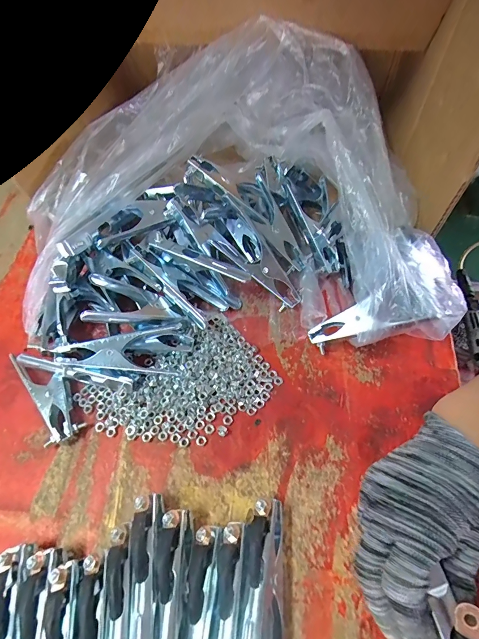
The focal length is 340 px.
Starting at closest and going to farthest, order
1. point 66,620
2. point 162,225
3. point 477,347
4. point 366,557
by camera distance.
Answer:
point 366,557, point 66,620, point 162,225, point 477,347

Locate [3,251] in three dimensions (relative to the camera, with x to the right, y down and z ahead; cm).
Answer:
(-36.1, -10.3, 52.3)

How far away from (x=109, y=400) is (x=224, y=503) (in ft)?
0.561

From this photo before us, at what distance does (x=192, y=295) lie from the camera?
44.4cm

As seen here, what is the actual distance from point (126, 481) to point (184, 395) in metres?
0.105

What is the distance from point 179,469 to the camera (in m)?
0.358

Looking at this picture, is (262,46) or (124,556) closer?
(124,556)

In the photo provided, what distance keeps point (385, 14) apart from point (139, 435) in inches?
28.10

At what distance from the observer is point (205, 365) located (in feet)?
1.319

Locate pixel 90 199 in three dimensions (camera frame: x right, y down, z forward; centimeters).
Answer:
(-17.6, -14.2, 40.3)

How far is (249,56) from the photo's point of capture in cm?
41.8

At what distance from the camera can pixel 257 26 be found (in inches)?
15.31

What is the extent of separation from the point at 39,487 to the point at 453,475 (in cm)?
38.0

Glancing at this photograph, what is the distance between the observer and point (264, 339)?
1.391 feet

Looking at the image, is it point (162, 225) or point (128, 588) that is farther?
point (162, 225)

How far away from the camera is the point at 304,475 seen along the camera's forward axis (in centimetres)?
35.1

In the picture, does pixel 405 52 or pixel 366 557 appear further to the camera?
pixel 405 52

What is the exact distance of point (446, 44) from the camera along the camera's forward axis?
0.343m

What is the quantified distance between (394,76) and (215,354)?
462 millimetres

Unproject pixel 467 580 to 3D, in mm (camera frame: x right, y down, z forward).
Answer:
(137, 156, 203)

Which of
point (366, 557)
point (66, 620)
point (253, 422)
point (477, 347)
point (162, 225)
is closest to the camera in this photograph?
point (366, 557)

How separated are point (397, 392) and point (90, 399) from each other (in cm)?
35.5

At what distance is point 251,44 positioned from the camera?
40.4 centimetres
